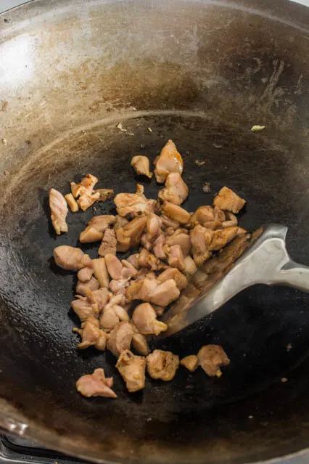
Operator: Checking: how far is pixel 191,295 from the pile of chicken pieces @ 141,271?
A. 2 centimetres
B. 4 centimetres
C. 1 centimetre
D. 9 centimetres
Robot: B
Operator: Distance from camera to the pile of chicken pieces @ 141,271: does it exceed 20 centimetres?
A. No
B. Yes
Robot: B
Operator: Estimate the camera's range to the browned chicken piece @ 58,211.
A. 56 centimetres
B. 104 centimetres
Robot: A
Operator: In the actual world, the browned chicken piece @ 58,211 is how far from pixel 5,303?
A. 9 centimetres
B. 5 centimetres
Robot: A
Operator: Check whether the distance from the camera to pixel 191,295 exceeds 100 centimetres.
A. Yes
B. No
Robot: B
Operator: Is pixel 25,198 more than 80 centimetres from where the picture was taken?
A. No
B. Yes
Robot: A
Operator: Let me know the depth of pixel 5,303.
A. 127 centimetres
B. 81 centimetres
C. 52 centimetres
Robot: C
